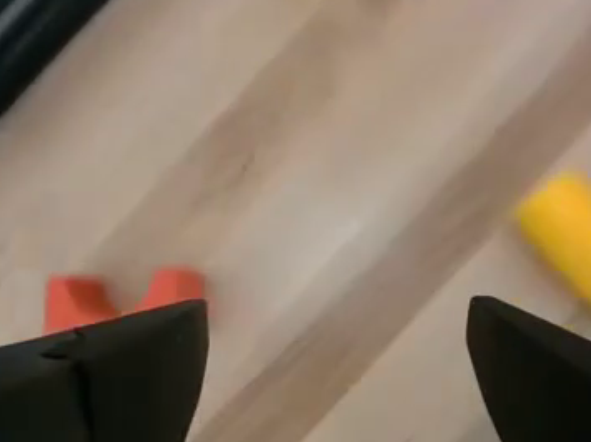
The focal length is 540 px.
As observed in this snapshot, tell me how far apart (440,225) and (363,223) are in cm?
3.2

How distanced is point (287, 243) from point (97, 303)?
0.088 meters

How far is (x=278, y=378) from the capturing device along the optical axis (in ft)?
0.755

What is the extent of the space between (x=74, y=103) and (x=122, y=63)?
0.032 meters

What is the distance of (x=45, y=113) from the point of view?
275 millimetres

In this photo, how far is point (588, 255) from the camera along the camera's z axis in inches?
7.66

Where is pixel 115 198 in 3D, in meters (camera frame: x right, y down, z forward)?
(-0.087, -0.011, 0.259)

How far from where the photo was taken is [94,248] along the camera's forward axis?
25.6cm

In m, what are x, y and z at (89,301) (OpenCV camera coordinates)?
(-0.090, 0.035, 0.233)

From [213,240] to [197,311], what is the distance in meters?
0.147

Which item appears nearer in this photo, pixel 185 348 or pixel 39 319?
pixel 185 348

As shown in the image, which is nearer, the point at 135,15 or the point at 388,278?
the point at 388,278

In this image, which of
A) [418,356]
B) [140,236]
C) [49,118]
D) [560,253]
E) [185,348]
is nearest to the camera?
[185,348]

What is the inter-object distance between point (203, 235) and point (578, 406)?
194mm

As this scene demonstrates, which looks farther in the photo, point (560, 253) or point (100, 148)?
point (100, 148)

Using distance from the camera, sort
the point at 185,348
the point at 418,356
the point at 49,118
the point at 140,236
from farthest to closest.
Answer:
the point at 49,118, the point at 140,236, the point at 418,356, the point at 185,348

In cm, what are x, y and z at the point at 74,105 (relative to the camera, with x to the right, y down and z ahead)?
(-11.3, -5.9, 27.3)

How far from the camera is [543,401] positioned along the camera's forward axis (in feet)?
0.264

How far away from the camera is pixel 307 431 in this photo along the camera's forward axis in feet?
0.734

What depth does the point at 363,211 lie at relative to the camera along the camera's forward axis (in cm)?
23.7

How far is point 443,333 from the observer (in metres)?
0.222

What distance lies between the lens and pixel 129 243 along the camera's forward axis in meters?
0.254

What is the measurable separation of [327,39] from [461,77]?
6.4 centimetres
